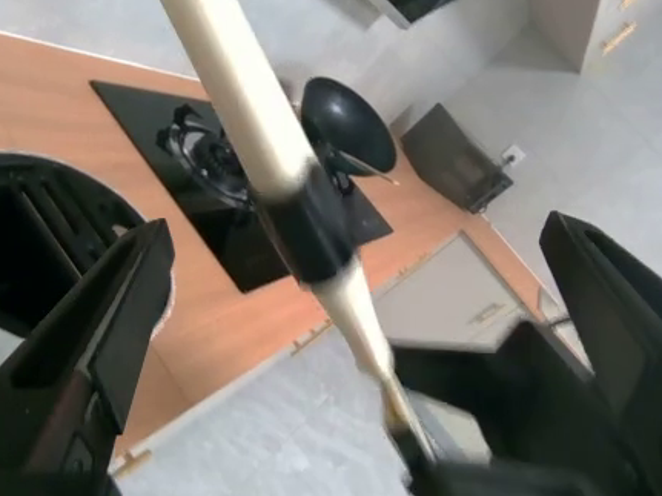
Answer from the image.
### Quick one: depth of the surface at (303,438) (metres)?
That's 1.722 m.

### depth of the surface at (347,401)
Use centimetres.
Looks like 191.1 cm.

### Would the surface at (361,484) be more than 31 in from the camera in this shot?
Yes.

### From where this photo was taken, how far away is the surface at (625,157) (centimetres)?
I'd estimate 180.4 cm.

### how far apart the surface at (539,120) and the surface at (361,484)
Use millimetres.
It comes to 1489 mm.

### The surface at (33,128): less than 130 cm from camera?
Yes.

